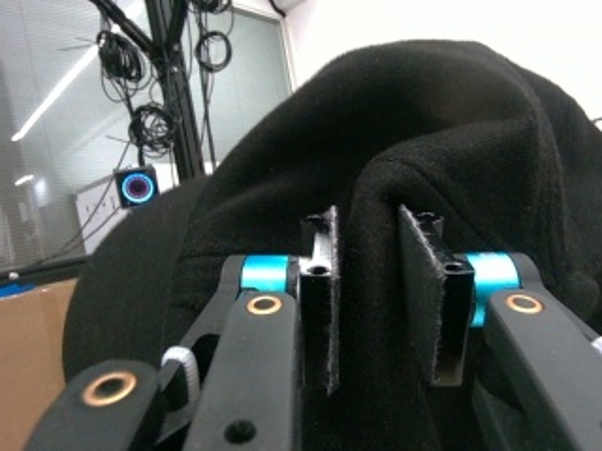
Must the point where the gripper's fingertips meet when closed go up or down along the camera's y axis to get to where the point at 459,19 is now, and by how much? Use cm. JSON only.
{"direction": "up", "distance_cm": 149.3}

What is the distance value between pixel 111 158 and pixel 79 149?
7.61 inches

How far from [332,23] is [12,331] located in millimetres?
3238

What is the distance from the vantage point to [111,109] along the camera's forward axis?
9.417 ft

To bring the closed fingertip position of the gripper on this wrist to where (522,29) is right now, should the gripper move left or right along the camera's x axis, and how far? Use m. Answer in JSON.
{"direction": "right", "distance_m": 1.446}

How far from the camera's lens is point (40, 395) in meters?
1.821

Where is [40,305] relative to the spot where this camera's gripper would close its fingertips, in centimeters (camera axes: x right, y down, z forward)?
(-116.8, 34.9, 176.3)

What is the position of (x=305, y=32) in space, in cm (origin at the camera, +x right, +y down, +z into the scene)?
(4.8, -178.8, 378.3)

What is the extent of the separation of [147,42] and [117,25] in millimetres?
122

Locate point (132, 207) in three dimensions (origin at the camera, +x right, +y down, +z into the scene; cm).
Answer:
(-55.9, -6.0, 139.6)

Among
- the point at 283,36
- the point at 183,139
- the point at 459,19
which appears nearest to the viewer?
the point at 183,139

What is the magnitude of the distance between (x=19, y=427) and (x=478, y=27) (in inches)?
135.92

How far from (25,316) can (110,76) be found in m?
1.109

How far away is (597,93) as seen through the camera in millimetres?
2339

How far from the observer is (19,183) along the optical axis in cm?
255.1

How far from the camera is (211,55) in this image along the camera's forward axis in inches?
58.01

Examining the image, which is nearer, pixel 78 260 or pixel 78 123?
pixel 78 260

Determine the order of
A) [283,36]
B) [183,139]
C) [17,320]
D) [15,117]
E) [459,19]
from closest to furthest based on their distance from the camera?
[183,139] < [17,320] < [15,117] < [459,19] < [283,36]

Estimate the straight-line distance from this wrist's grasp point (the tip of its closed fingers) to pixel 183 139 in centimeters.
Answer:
151.4

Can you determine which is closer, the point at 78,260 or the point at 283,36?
the point at 78,260

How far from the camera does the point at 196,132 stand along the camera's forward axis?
5.120 feet

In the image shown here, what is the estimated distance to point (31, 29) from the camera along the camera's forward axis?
265.4cm

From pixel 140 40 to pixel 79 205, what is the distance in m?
1.503

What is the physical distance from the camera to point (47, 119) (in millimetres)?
2656

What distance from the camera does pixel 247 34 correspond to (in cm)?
363.6

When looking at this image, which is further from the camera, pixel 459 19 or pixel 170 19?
pixel 459 19

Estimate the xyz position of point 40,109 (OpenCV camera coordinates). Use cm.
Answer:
(-162.4, -72.4, 264.0)
